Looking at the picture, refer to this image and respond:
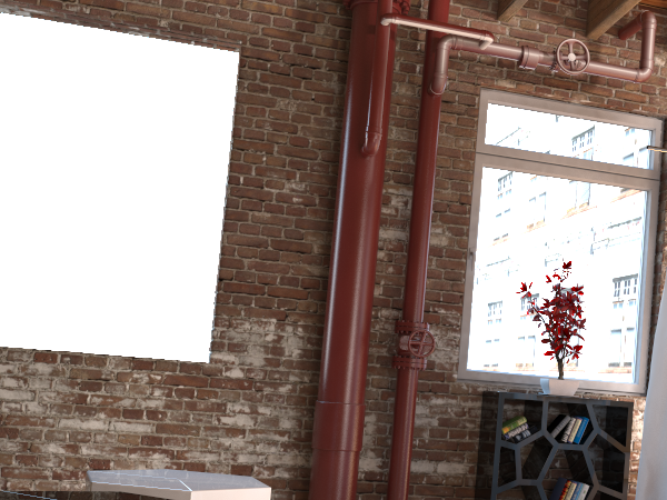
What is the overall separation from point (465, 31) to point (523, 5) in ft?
2.03

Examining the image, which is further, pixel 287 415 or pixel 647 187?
pixel 647 187

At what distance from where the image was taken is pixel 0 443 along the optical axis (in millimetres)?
5266

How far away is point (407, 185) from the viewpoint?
19.0 feet

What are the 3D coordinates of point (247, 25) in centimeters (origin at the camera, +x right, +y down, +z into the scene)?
(-47, -126, 573)

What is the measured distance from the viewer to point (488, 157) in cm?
596

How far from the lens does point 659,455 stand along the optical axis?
4.47 metres

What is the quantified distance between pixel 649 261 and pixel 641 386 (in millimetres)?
798

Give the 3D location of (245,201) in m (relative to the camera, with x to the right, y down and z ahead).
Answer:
(-0.48, -0.26, 5.61)

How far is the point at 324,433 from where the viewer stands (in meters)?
5.25

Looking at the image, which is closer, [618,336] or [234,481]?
[234,481]

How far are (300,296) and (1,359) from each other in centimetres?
157

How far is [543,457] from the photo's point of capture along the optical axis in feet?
18.0

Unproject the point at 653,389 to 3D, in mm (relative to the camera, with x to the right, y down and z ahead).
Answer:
(1530, 665, 4526)

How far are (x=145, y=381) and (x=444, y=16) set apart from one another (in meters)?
2.63

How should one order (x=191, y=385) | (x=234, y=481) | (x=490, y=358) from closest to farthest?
1. (x=234, y=481)
2. (x=191, y=385)
3. (x=490, y=358)

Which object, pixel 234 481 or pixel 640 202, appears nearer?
pixel 234 481

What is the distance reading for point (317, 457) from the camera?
5270mm

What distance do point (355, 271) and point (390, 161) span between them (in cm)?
80

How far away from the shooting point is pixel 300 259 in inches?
222

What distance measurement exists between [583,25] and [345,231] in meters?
2.10

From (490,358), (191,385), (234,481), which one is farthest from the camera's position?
(490,358)

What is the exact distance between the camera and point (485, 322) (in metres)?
5.86
